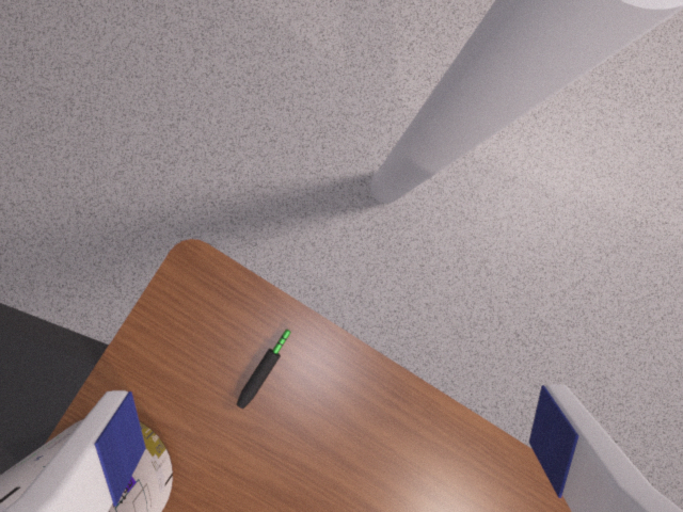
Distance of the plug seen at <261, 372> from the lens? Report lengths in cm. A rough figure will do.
22 centimeters
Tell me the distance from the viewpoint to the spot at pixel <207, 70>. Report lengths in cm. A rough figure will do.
110 centimeters
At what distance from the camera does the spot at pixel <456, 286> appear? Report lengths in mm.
1134 millimeters
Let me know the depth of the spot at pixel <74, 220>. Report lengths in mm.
1087 millimeters
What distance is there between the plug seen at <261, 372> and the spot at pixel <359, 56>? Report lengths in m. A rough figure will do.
1.08 meters
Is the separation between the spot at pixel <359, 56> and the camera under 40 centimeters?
no
